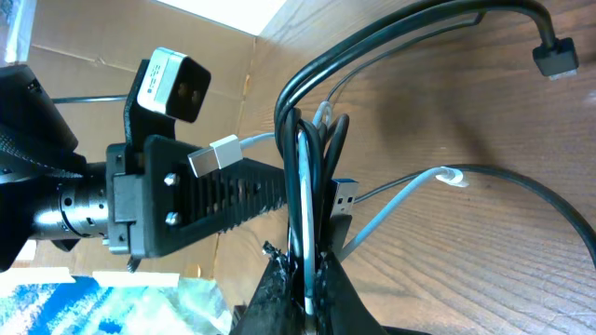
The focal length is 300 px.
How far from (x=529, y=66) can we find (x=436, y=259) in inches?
6.06

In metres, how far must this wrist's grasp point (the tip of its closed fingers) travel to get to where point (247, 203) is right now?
0.093

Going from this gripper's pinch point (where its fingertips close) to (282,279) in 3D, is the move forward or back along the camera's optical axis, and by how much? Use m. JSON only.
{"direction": "back", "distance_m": 0.018}

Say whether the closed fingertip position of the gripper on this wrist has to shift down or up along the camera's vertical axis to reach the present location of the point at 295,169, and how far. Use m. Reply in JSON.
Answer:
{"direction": "up", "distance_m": 0.034}

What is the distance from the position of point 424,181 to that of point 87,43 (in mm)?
935

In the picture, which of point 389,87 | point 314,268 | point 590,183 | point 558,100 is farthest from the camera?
point 389,87

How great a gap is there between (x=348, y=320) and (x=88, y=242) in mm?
1012

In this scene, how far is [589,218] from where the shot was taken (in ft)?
0.528

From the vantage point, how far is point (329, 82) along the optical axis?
466mm

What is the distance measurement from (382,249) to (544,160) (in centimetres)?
15.9

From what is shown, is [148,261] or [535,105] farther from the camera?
[148,261]

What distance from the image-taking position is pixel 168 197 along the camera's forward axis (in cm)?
16.3

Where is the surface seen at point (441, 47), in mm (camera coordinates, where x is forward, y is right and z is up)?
(274, 134, 108)

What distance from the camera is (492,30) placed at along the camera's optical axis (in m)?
0.230

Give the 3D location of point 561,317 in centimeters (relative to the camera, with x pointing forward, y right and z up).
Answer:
(16.5, 14.6, -8.3)

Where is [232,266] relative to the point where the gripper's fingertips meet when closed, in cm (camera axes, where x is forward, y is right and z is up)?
(69.3, -16.4, -22.8)

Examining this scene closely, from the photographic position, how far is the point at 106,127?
81.6 centimetres

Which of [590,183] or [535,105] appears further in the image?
[535,105]

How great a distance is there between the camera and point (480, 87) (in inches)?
9.10

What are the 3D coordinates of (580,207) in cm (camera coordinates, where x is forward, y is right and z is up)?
(16.5, 15.7, -2.3)

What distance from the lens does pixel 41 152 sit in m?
0.189

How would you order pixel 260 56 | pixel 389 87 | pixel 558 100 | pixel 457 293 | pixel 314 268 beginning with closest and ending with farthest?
pixel 314 268 → pixel 558 100 → pixel 457 293 → pixel 389 87 → pixel 260 56

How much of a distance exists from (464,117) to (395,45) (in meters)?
0.136

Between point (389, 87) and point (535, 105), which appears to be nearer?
point (535, 105)

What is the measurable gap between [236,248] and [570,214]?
0.710 meters

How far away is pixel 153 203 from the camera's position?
15.8 centimetres

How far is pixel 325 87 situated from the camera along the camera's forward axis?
0.475 meters
